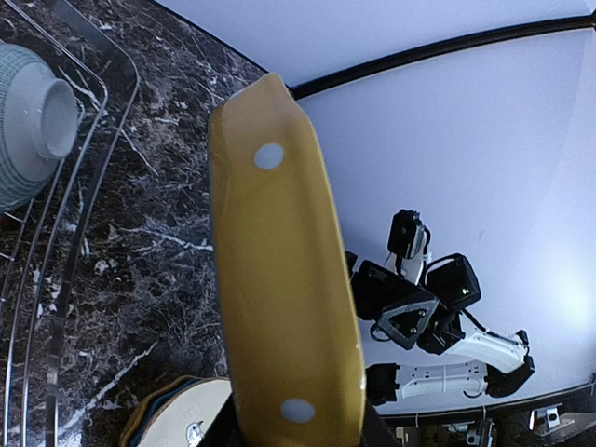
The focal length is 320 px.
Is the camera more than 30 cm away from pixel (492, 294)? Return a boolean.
True
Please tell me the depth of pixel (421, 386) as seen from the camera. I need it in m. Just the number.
0.554
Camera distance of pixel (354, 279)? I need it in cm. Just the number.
41.4
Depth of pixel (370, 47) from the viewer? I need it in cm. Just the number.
71.0
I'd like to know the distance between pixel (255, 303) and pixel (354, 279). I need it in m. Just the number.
0.367
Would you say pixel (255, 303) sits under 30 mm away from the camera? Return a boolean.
False
